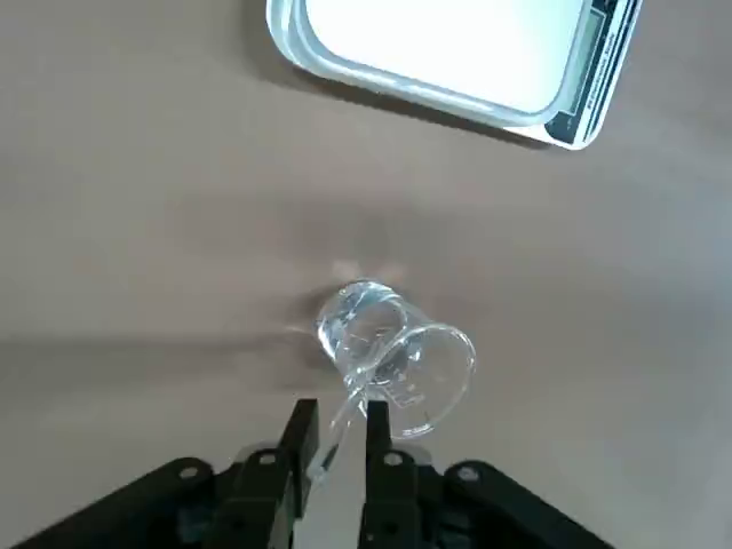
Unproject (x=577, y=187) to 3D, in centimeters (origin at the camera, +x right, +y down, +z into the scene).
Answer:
(14.2, -6.4, 29.9)

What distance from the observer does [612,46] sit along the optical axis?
0.248m

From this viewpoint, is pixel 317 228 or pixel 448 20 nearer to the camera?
pixel 448 20

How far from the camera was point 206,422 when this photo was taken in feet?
0.787

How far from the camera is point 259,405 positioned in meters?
0.250

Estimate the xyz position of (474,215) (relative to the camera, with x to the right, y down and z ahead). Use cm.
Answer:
(6.5, -4.0, 27.1)

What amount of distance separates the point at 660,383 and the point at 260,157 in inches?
16.74

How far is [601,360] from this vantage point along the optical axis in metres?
0.372

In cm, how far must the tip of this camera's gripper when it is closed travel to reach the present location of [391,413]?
11.3

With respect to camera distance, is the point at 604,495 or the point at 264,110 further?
the point at 604,495

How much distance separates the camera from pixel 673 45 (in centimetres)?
29.6

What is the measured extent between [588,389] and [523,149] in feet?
0.734

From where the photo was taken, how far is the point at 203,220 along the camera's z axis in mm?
208

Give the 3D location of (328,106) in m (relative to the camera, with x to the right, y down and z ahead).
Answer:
(-0.019, -0.085, 0.215)

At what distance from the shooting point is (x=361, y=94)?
22.0 cm

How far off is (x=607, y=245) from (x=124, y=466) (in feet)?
1.133

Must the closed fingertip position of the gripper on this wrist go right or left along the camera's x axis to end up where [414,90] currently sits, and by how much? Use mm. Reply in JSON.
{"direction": "right", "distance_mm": 29}

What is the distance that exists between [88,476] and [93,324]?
8.3cm

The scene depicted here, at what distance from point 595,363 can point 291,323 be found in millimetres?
268

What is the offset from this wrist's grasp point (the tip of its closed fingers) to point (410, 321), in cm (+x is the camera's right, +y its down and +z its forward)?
(3.1, -2.8, 8.5)

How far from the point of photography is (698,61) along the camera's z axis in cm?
31.0

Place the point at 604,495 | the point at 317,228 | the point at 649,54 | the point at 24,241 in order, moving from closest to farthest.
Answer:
1. the point at 24,241
2. the point at 317,228
3. the point at 649,54
4. the point at 604,495

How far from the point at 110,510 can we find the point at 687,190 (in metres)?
0.420

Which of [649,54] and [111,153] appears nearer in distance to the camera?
[111,153]

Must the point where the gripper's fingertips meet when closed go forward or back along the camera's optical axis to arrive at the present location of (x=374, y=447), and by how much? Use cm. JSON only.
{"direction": "back", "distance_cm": 4.0}

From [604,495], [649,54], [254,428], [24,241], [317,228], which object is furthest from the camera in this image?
[604,495]

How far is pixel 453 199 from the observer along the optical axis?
0.261 m
